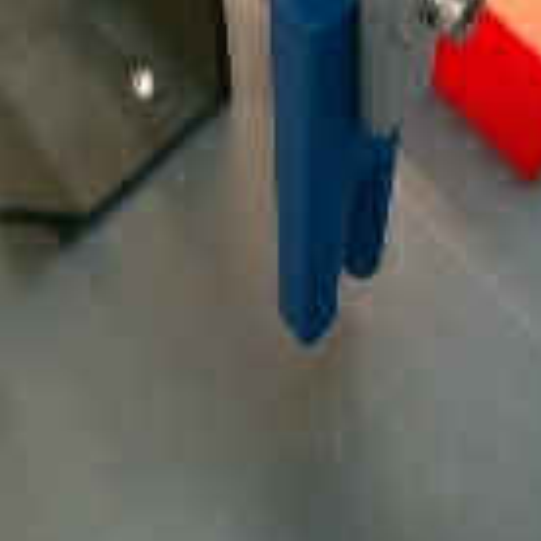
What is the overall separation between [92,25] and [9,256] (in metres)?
0.09

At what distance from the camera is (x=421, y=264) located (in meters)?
0.24

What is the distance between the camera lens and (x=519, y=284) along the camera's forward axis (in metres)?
0.24

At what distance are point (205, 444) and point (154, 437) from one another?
0.02 meters

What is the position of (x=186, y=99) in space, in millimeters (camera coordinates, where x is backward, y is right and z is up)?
(-272, -37, 57)

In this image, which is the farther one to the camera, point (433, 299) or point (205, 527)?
point (433, 299)

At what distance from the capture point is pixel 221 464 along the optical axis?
0.721 feet

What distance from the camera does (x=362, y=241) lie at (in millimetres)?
201

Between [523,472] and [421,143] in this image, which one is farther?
[421,143]

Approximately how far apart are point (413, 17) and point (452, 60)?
0.501 feet

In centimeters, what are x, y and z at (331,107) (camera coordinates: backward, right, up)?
(-14.4, 1.5, 2.9)

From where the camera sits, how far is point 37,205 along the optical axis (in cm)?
23.2

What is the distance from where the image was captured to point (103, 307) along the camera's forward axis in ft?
0.80

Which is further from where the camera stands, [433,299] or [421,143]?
[421,143]

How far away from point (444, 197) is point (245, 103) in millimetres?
96

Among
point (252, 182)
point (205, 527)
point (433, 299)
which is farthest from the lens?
point (252, 182)

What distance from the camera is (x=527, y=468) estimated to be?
21.3 centimetres

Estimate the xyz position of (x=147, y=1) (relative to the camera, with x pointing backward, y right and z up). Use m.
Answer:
(-0.289, -0.059, 0.096)

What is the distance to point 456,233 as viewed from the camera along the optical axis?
249 mm

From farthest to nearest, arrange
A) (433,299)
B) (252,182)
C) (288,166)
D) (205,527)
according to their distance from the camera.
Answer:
1. (252,182)
2. (433,299)
3. (205,527)
4. (288,166)

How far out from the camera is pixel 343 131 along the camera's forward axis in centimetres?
15.2

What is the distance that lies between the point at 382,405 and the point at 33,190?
0.470 ft

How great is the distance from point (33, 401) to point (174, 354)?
0.166ft
